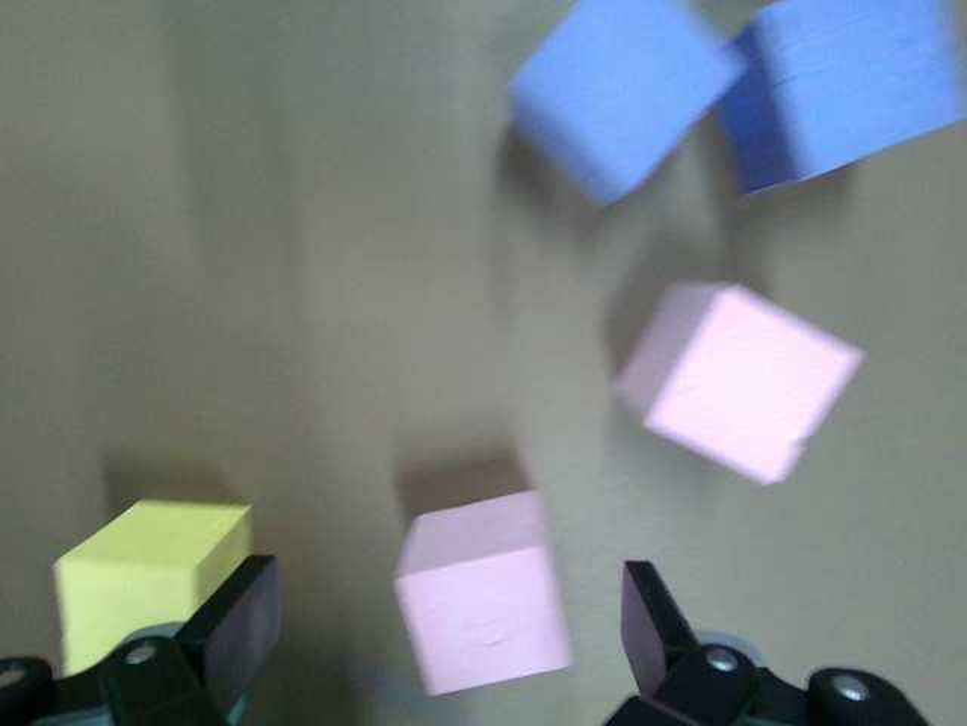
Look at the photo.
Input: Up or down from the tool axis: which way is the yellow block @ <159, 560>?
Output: down
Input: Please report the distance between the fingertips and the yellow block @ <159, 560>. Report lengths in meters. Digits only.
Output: 0.161
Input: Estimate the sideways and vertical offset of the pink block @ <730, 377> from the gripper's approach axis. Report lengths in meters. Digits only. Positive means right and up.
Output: [0.104, 0.054]
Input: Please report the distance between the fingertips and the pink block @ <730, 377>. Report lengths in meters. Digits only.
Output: 0.134
